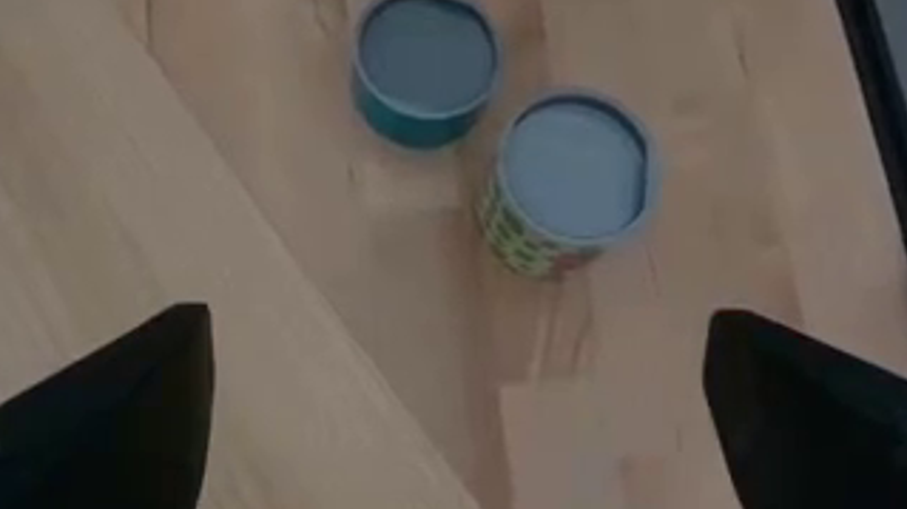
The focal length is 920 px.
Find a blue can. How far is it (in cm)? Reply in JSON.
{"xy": [425, 52], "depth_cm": 40.1}
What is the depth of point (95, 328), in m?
0.234
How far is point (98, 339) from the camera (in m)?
0.233
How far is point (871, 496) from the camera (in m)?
0.078
